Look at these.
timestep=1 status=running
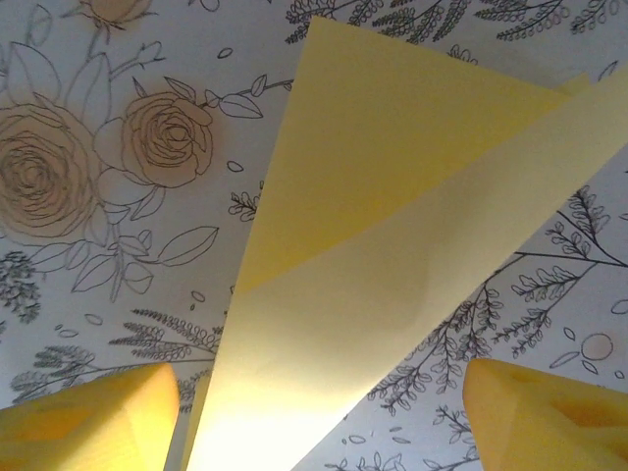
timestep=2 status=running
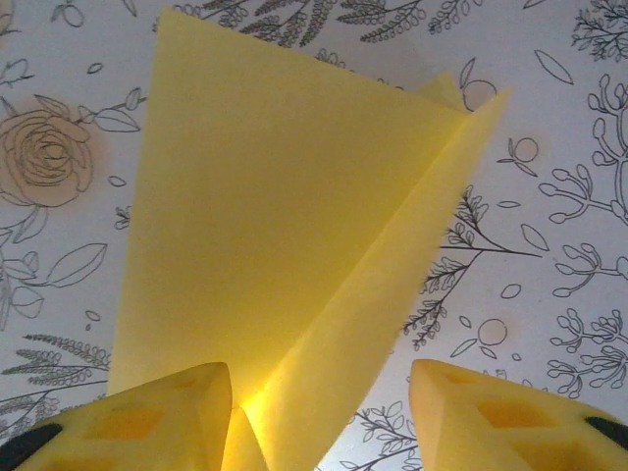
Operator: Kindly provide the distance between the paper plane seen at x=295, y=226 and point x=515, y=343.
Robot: 77 mm
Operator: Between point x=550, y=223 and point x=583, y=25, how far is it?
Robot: 54 mm
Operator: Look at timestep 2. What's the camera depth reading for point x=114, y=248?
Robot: 109 mm
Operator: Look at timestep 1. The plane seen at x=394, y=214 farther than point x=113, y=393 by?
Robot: 31 mm
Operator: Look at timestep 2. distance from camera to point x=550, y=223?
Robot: 112 mm
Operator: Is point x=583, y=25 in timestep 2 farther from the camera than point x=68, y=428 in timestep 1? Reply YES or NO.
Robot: YES
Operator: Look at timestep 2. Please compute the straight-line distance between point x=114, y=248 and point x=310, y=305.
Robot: 58 mm
